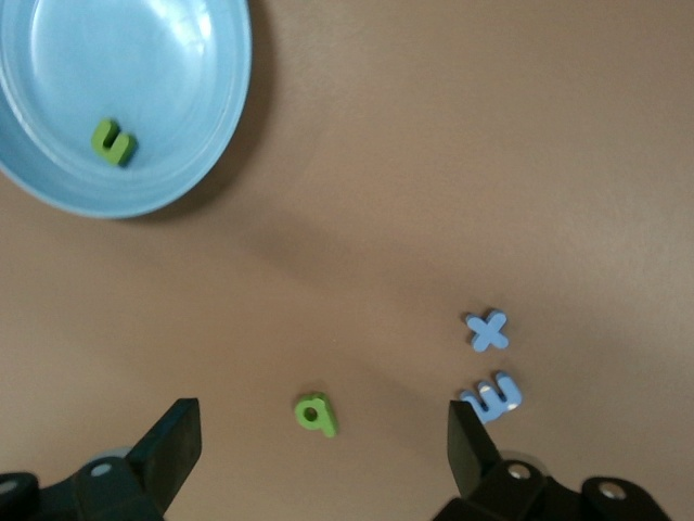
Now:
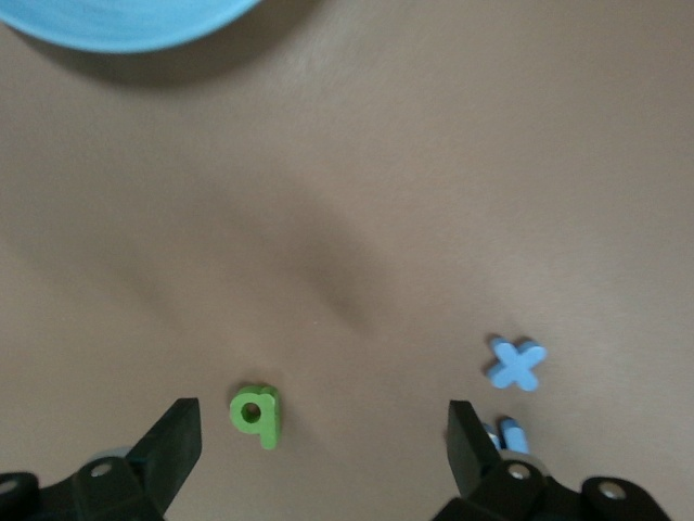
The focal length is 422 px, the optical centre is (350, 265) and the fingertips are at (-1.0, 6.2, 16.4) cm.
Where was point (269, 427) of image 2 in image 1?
[326, 421]
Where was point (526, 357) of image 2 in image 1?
[493, 324]
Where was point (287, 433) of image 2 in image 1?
[341, 423]
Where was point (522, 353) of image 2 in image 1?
[488, 321]
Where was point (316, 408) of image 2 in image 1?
[355, 400]
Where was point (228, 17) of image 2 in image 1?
[211, 163]
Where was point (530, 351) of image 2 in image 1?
[495, 318]
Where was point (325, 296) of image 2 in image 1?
[336, 318]
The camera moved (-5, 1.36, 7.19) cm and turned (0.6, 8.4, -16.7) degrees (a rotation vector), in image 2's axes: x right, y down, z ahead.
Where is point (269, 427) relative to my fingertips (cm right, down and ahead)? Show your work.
In image 1: (326, 421)
Lens distortion: small
Without the rotation = (326, 421) rotated by (-0.6, -8.4, 16.7) degrees = (217, 407)
Shift in x = 217 - 269 = -52 px
Pixels from centre = 217 - 350 = -133 px
Depth = (focal length · move right - pixels from centre · move ahead) / shift = (422 · (-5) - (-133) · 7.19) / (-52) = (-2110 - (-956.27)) / (-52) = -1153.73 / (-52) = 22.2 cm
Right of the camera = (x - centre x) · depth / focal length = (269 - 350) · 22.2 / 422 = -4.3 cm
Down from the camera = (y - centre y) · depth / focal length = (427 - 265) · 22.2 / 422 = 8.5 cm
From the fingertips = (right, down, depth) - fingertips = (-4.3, 8.5, 22.2) - (-1.0, 6.2, 16.4) = (-3.3, 2.3, 5.8) cm
Between the fingers? no
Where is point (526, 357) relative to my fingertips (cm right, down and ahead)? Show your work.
In image 1: (493, 324)
Lens distortion: small
Without the rotation = (493, 324) rotated by (-0.6, -8.4, 16.7) degrees = (405, 355)
Shift in x = 405 - 526 = -121 px
Pixels from centre = 405 - 350 = 55 px
Depth = (focal length · move right - pixels from centre · move ahead) / shift = (422 · (-5) - 55 · 7.19) / (-121) = (-2110 - 395.45) / (-121) = -2505.45 / (-121) = 20.7 cm
Right of the camera = (x - centre x) · depth / focal length = (526 - 350) · 20.7 / 422 = 8.6 cm
Down from the camera = (y - centre y) · depth / focal length = (357 - 265) · 20.7 / 422 = 4.5 cm
From the fingertips = (right, down, depth) - fingertips = (8.6, 4.5, 20.7) - (-1.0, 6.2, 16.4) = (9.6, -1.7, 4.3) cm
Between the fingers? no
